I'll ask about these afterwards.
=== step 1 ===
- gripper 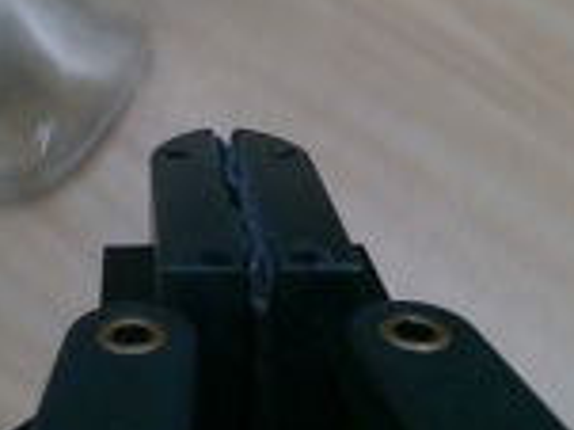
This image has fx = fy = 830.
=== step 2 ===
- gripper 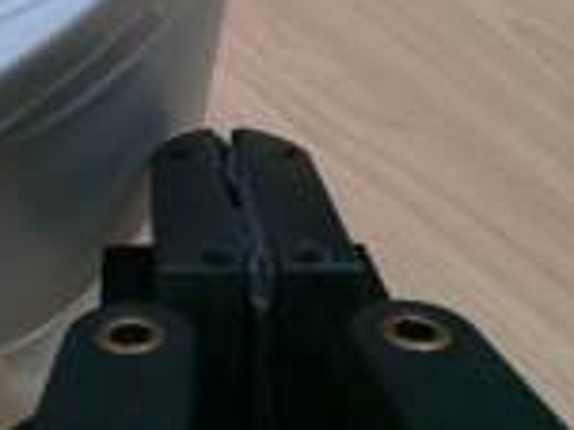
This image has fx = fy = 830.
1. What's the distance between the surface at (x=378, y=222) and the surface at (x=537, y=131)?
5.8 cm
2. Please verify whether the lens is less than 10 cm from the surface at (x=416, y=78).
nope
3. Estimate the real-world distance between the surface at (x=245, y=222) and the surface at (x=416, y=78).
15.5 cm
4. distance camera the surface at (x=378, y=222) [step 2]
20.4 cm
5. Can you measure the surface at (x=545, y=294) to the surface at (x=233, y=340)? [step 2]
13.7 cm
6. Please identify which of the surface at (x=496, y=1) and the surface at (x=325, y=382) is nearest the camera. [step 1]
the surface at (x=325, y=382)
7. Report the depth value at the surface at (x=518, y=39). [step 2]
25.4 cm
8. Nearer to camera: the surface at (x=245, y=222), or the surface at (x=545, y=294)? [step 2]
the surface at (x=245, y=222)
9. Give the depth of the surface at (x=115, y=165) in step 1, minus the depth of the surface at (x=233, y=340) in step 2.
10.3 cm
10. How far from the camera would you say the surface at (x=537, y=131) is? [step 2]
23.2 cm
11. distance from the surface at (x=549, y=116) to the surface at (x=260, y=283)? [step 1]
15.3 cm
